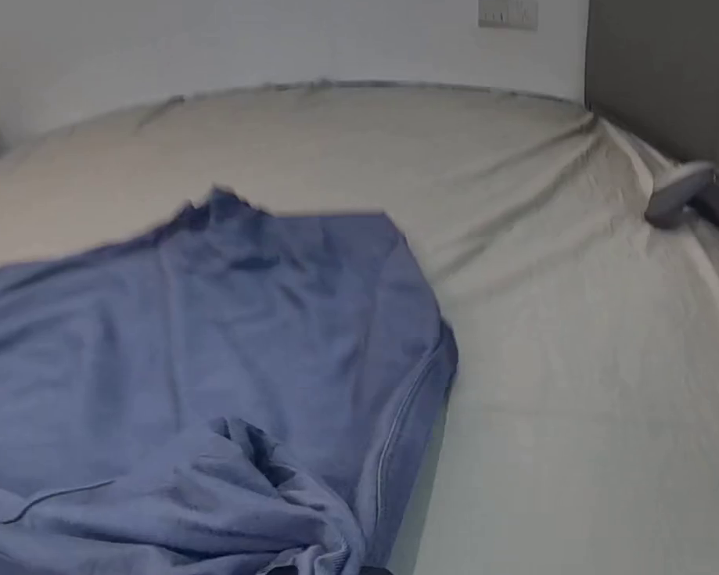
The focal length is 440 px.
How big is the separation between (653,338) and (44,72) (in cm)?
193.4

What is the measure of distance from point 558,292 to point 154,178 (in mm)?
601

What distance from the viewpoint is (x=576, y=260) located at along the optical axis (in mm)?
387

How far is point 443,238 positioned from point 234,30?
1226 millimetres

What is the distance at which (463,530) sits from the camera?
0.603 feet

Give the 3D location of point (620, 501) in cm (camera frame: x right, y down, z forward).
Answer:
(14.0, 10.4, 18.9)

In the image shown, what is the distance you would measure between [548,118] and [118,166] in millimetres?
898

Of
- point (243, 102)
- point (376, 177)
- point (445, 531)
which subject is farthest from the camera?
point (243, 102)

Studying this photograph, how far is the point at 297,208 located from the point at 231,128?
0.50m

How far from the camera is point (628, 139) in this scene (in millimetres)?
815

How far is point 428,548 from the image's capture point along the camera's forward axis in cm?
17.7

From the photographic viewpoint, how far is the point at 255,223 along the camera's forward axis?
407mm

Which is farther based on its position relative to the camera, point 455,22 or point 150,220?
point 455,22

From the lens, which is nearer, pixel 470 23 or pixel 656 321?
pixel 656 321

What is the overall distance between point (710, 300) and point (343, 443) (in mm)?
371

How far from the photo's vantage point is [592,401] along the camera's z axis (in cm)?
24.6

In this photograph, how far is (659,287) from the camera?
35.0 centimetres

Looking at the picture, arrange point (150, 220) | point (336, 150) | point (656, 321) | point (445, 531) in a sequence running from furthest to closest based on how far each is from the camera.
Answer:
point (336, 150), point (150, 220), point (656, 321), point (445, 531)

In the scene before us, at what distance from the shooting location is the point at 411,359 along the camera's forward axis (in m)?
0.24

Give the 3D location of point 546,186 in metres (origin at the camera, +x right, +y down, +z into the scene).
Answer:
(0.238, -0.138, 0.541)

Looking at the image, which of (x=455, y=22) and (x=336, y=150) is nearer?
(x=336, y=150)

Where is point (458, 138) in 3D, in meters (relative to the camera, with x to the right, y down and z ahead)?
(0.167, -0.256, 0.727)

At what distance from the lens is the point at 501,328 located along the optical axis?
30.5 centimetres
